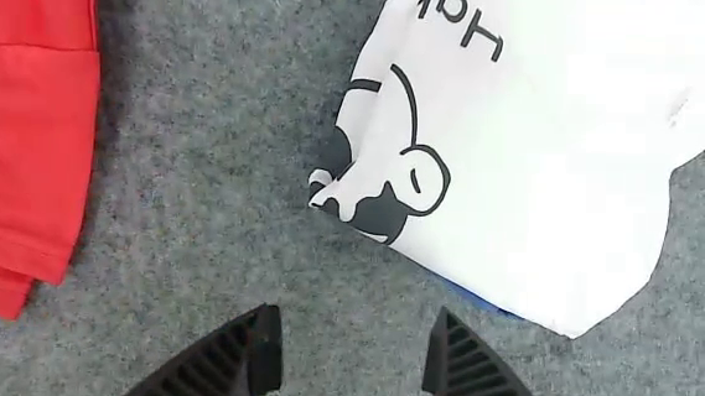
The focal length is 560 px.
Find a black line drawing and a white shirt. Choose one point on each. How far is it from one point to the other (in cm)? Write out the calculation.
Black line drawing: pixel (389, 183), depth ~ 21.6 cm
White shirt: pixel (532, 146), depth ~ 22.5 cm
Gap across the image ~ 6.0 cm
Depth gap = 22.5 - 21.6 = 0.9 cm
Straight-line distance = sqrt(gap across the image**2 + depth gap**2) = sqrt(6.0**2 + 0.9**2) = 6.1 cm
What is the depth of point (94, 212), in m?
0.249
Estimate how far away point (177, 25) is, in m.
0.242
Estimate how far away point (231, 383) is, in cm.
10.6
